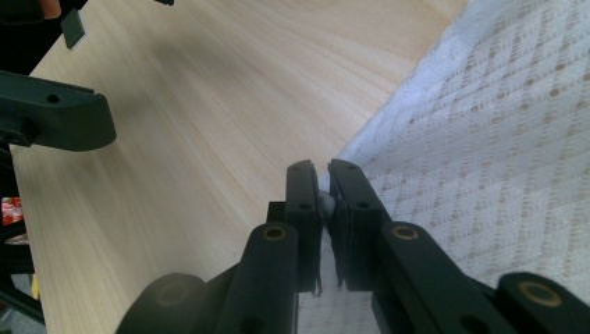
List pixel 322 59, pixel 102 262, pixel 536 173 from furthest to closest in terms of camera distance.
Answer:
pixel 102 262 > pixel 322 59 > pixel 536 173

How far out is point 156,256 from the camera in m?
0.156

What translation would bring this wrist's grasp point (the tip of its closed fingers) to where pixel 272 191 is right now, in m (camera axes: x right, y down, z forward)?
(-0.019, 0.004, 0.023)

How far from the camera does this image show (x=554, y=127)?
86mm

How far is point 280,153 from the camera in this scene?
13.9 centimetres

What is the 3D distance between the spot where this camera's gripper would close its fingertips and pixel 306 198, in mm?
34

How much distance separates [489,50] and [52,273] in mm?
259

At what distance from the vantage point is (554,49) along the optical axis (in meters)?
0.086

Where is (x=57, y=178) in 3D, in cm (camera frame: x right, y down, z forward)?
(-17.3, 0.9, 21.9)

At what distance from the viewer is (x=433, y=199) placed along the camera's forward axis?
0.336 ft

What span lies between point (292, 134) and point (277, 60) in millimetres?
43

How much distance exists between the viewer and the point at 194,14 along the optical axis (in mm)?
198

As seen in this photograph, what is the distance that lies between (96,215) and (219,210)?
97 mm

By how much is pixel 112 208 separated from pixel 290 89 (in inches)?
5.14

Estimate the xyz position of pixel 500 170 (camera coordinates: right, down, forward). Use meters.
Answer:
(0.064, 0.001, 0.094)

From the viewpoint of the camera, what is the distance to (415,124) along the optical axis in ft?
0.357

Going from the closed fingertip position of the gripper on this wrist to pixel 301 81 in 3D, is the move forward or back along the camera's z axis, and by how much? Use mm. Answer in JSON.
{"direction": "forward", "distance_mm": 32}

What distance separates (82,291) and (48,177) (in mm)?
104

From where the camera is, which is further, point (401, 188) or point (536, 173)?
point (401, 188)

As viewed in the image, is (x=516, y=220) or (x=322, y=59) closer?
(x=516, y=220)

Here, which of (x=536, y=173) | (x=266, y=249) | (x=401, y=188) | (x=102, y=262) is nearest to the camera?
(x=266, y=249)

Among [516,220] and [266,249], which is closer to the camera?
[266,249]

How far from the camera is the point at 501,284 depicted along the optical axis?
0.173ft

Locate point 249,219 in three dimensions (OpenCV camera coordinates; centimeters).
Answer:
(-2.0, 2.4, 13.7)

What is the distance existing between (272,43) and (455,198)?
11.6cm

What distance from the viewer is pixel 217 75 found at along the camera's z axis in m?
0.171

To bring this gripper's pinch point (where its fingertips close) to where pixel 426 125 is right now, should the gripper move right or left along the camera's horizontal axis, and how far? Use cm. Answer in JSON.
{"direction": "right", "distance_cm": 3.8}
